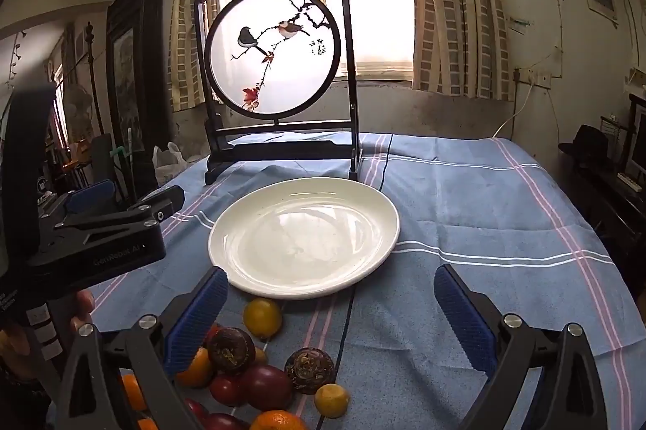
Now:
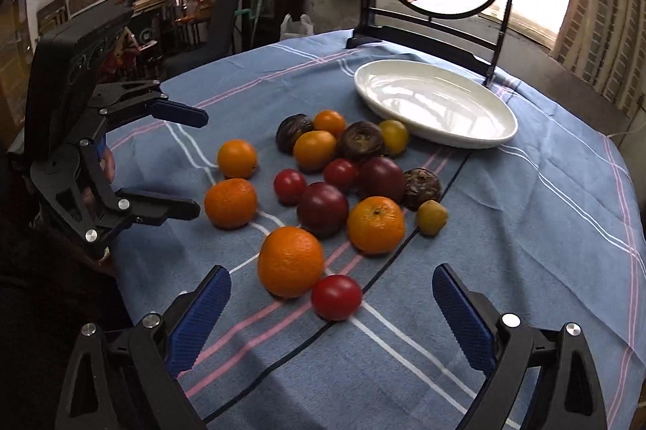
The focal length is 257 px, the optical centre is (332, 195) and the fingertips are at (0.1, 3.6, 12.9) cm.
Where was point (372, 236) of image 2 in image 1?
out of view
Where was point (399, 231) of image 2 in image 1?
out of view
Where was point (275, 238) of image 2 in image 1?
out of view
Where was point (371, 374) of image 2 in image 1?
out of view
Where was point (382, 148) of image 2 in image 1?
[251, 353]
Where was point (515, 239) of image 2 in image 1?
[434, 369]
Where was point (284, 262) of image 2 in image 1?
out of view
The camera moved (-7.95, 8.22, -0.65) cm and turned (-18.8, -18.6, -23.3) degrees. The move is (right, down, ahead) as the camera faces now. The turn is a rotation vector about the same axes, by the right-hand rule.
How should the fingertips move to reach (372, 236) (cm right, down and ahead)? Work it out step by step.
In image 1: out of view, so can't triangulate
Depth by eye ≈ 17.1 cm
Right of the camera = (x - centre x) * depth / focal length = (372 - 332) * 17.1 / 257 = 2.7 cm
Down from the camera = (y - centre y) * depth / focal length = (236 - 195) * 17.1 / 257 = 2.7 cm
From the fingertips = (right, down, depth) - fingertips = (2.7, 2.7, 17.1) - (0.1, 3.6, 12.9) = (2.6, -0.9, 4.2) cm
Between the fingers? no
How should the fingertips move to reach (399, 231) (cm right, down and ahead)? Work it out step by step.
In image 1: out of view, so can't triangulate
Depth by eye ≈ 17.4 cm
Right of the camera ≈ 4.7 cm
Down from the camera ≈ 2.5 cm
From the fingertips = (right, down, depth) - fingertips = (4.7, 2.5, 17.4) - (0.1, 3.6, 12.9) = (4.6, -1.1, 4.5) cm
Between the fingers? no
